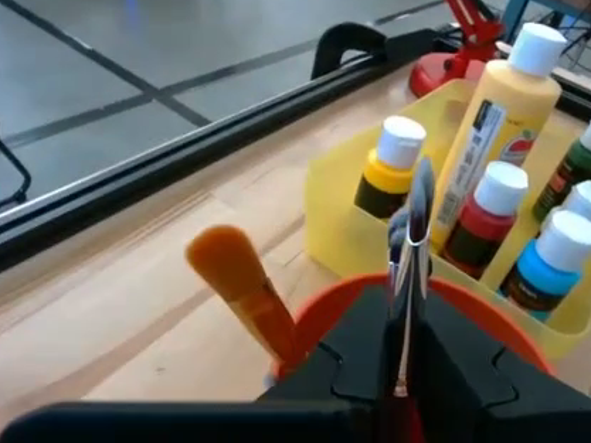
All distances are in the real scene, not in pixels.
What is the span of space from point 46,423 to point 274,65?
2586mm

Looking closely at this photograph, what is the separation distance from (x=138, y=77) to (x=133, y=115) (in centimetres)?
32.3

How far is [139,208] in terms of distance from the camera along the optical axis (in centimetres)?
33.4

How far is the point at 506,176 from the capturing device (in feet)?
0.819

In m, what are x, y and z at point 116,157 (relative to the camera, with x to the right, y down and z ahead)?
(-0.622, -0.223, 1.722)

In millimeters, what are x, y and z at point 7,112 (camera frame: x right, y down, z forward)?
(-1040, -396, 1831)

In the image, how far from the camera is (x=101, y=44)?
92.67 inches

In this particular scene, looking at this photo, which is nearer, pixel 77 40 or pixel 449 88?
pixel 449 88

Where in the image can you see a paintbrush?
(410,248)

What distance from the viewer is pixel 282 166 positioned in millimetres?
394

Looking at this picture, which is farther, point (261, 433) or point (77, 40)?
point (77, 40)

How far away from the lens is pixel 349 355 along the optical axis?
0.070m

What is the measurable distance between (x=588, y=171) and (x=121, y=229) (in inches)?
13.89

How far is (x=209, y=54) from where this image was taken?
8.057 feet

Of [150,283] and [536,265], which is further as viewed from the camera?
[150,283]

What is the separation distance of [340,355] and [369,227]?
198 millimetres

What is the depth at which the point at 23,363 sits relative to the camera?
0.796 feet

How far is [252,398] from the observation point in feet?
0.790
